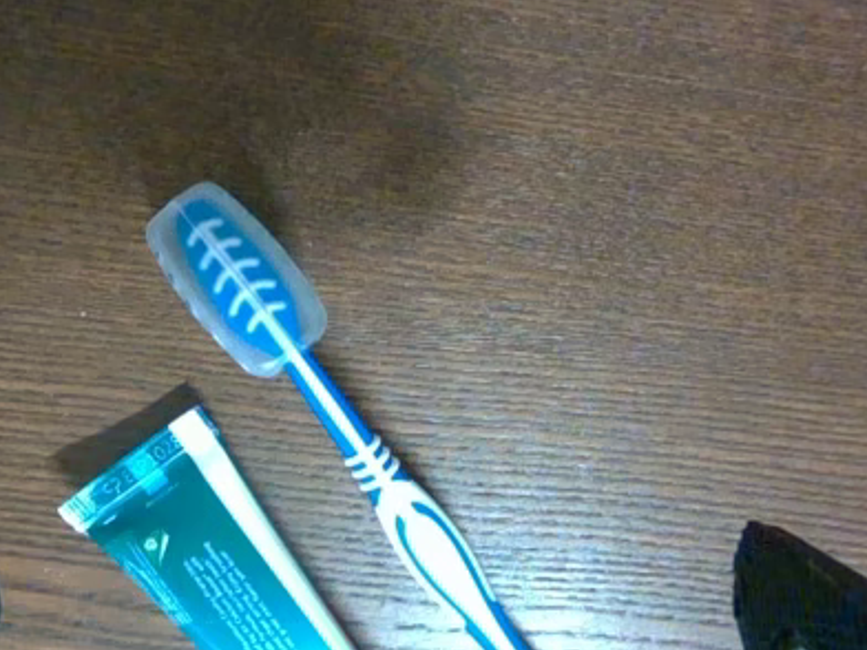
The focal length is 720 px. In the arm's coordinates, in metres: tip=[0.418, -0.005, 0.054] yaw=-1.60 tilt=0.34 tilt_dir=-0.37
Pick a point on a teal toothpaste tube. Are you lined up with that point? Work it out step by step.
Teal toothpaste tube: pixel (171, 514)
Spot straight below the gripper: (306, 441)
Gap right in the image: about -0.028 m
Gap up in the image: about -0.012 m
Image right, in the arm's axes = (cos(yaw), sin(yaw)) = (cos(-1.60), sin(-1.60)) = (-0.029, -1.000)
Image up, in the arm's axes = (-sin(yaw), cos(yaw)) = (1.000, -0.029)
Move = gap right * image right + gap up * image up = -0.028 * (-0.029, -1.000) + (-0.012) * (1.000, -0.029) = (-0.011, 0.028) m
New position = tip + move = (0.418, -0.005) + (-0.011, 0.028) = (0.407, 0.023) m
Length of the move = sqrt((-0.011)^2 + 0.028^2) = 0.030 m
Lined up (within 0.02 m)? 0.030 >= 0.02, so no
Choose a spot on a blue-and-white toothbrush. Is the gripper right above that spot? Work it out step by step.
Blue-and-white toothbrush: pixel (239, 281)
Spot straight below the gripper: (306, 441)
Gap right in the image: about -0.013 m
Gap up in the image: about 0.036 m
Image right, in the arm's axes = (cos(yaw), sin(yaw)) = (cos(-1.60), sin(-1.60)) = (-0.029, -1.000)
Image up, in the arm's axes = (-sin(yaw), cos(yaw)) = (1.000, -0.029)
Move = gap right * image right + gap up * image up = -0.013 * (-0.029, -1.000) + 0.036 * (1.000, -0.029) = (0.036, 0.012) m
New position = tip + move = (0.418, -0.005) + (0.036, 0.012) = (0.454, 0.007) m
Length of the move = sqrt(0.036^2 + 0.012^2) = 0.038 m
Lined up (within 0.02 m)? 0.038 >= 0.02, so no
